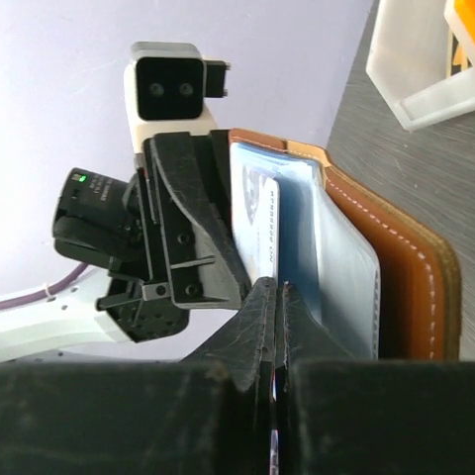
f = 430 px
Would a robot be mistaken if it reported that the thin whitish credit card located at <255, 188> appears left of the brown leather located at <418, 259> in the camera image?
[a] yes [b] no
b

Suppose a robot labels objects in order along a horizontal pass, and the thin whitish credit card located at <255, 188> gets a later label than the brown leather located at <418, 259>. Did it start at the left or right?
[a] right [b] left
a

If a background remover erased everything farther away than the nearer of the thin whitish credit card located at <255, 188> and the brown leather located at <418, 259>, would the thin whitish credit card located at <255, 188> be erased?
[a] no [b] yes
b

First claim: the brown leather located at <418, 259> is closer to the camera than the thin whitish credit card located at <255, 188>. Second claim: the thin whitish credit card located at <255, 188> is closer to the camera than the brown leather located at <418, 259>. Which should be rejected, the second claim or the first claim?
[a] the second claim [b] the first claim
a

